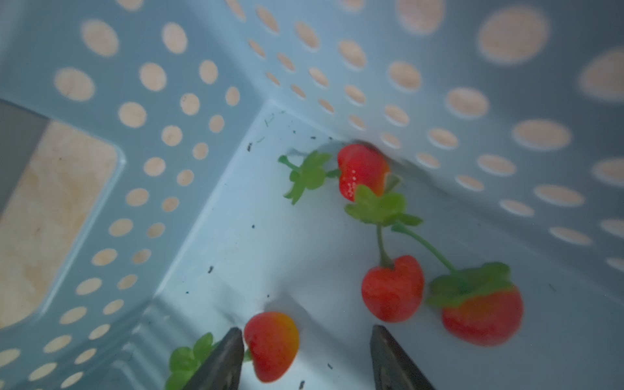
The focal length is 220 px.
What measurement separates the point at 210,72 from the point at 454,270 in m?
0.13

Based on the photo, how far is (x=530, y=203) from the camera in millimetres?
62

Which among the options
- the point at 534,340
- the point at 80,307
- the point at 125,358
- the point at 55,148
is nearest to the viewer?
the point at 534,340

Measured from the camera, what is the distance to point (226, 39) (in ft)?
0.30

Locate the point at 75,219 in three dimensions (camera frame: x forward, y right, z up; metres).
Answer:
(0.170, -0.181, -0.012)

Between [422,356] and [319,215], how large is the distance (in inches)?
2.72

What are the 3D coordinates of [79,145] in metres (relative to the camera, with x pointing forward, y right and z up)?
(0.179, -0.188, 0.044)

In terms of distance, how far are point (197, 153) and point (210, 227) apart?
0.04 metres

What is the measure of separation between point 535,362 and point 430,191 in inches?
2.62

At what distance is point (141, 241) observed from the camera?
0.11m

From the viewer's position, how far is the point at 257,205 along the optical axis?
0.396ft

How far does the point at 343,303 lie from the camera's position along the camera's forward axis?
0.10 meters

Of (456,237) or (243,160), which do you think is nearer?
(456,237)

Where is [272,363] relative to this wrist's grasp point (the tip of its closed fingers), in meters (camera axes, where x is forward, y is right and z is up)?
(-0.002, -0.016, -0.013)

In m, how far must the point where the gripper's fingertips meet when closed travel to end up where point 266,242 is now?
0.04

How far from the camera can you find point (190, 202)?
0.393ft

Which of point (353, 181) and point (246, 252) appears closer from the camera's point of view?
point (353, 181)

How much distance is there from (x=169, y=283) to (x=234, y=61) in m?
0.12

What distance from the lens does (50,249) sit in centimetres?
17.6

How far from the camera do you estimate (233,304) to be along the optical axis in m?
0.12

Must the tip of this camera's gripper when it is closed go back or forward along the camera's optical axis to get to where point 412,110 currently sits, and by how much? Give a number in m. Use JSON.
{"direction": "back", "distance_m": 0.034}

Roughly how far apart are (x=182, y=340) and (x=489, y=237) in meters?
0.16

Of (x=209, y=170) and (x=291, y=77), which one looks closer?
(x=291, y=77)

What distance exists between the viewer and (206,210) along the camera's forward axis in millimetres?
130

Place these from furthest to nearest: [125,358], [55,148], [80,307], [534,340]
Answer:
[55,148], [125,358], [80,307], [534,340]

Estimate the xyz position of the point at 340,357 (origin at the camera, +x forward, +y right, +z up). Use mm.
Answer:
(98, 14, -65)

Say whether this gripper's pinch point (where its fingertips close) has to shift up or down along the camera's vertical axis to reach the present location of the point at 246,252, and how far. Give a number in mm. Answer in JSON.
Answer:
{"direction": "up", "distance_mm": 25}
